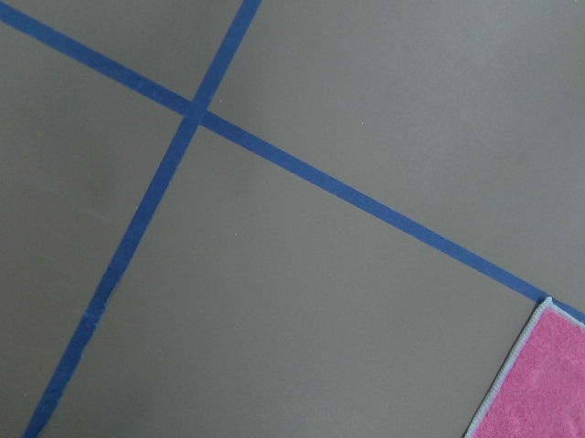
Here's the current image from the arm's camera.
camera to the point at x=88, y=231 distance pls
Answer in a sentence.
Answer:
The point at x=88, y=231 sits 10.0 inches from the camera.
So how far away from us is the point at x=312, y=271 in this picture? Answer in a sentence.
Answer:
The range from the camera to the point at x=312, y=271 is 11.3 inches.
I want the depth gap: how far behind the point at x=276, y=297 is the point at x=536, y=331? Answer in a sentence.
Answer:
With the point at x=276, y=297 set to zero depth, the point at x=536, y=331 sits at 1.9 inches.
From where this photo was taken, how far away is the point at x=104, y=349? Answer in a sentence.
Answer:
The distance between the lens and the point at x=104, y=349 is 10.2 inches.
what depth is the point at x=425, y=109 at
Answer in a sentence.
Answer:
The estimated depth of the point at x=425, y=109 from the camera is 11.8 inches.
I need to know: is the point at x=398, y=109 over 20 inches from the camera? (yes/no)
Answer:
No
